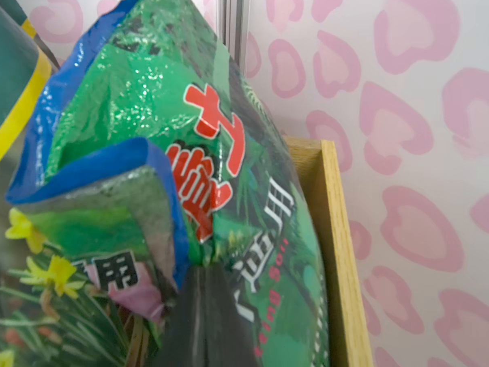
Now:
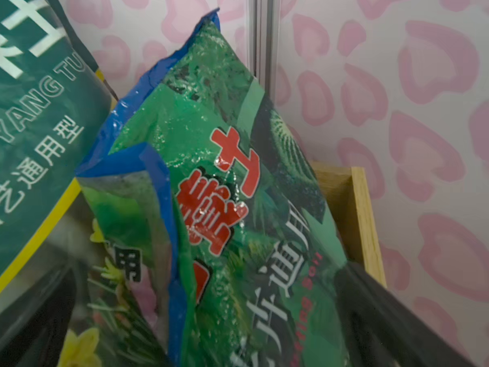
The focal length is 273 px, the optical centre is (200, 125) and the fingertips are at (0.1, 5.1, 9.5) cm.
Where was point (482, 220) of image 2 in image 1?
[446, 192]
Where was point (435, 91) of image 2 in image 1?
[410, 60]
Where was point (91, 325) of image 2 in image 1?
[3, 348]
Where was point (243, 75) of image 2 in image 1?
[208, 30]
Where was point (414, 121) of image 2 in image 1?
[386, 91]
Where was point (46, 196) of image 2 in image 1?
out of view
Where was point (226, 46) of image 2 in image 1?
out of view
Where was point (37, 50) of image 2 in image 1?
out of view
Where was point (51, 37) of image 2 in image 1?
out of view
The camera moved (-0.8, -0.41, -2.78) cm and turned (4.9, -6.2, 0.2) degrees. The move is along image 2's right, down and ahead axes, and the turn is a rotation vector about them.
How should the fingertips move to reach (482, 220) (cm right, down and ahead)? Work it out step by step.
Match in image 1: (446, 192)
Lens distortion: small
Corrected for the turn = (446, 192) rotated by (-4.9, 6.2, -0.2) degrees = (514, 226)
Shift in x = 514 - 482 = 32 px
Pixels from centre = 514 - 200 = 314 px
Depth = (focal length * move right - pixels from centre * move ahead) / shift = (273 * (-0.8) - 314 * (-2.78)) / 32 = (-218.4 - (-872.92)) / 32 = 654.52 / 32 = 20.5 cm
Right of the camera ≈ 21.3 cm
Down from the camera ≈ 6.6 cm
Offset = (right, down, depth) - fingertips = (21.3, 6.6, 20.5) - (0.1, 5.1, 9.5) = (21.2, 1.5, 11.0) cm
Between the fingers? no
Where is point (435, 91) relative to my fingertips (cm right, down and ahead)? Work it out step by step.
Match in image 1: (410, 60)
Lens distortion: small
Corrected for the turn = (410, 60) rotated by (-4.9, 6.2, -0.2) degrees = (457, 78)
Shift in x = 457 - 435 = 22 px
Pixels from centre = 457 - 200 = 257 px
Depth = (focal length * move right - pixels from centre * move ahead) / shift = (273 * (-0.8) - 257 * (-2.78)) / 22 = (-218.4 - (-714.46)) / 22 = 496.06 / 22 = 22.5 cm
Right of the camera ≈ 19.4 cm
Down from the camera ≈ -2.6 cm
Offset = (right, down, depth) - fingertips = (19.4, -2.6, 22.5) - (0.1, 5.1, 9.5) = (19.3, -7.7, 13.0) cm
Between the fingers? no
